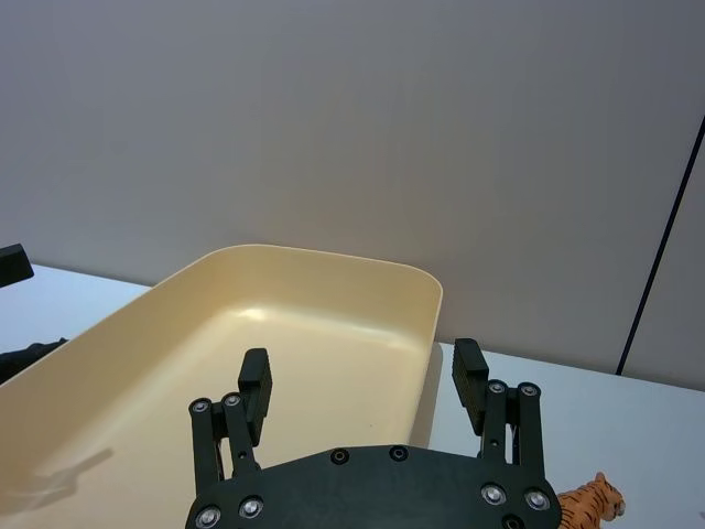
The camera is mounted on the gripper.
(1) Please compute the straight-line distance between the orange tiger toy at (584,507) and the spot at (661,470). Answer in a sentence.
Solution: It's about 14.1 centimetres.
(2) Can you tell how far the orange tiger toy at (584,507) is from the camera? Answer in a sentence.
Solution: I'd estimate 23.2 centimetres.
(3) What's the length of the vector from the spot at (223,496) to the spot at (682,408)? Answer in a sentence.
Solution: It comes to 42.0 centimetres.
(4) which one is more distant the spot at (682,408) or the spot at (223,496)
Tell me briefly.
Solution: Probably the spot at (682,408).
(5) How far back is the spot at (53,277) relative to the spot at (249,25), as seen by the camera? Answer in a sentence.
Solution: The spot at (53,277) is farther by 20.4 centimetres.
(6) Quick check: how far is the spot at (235,351) from the spot at (353,205)? Tell me briefly.
Solution: About 18.8 centimetres apart.
(7) the depth at the spot at (661,470)? Tell me briefly.
Solution: Depth: 32.2 centimetres.
(8) i need the depth for the spot at (353,205)
Answer in a sentence.
Solution: I'd say 42.3 centimetres.
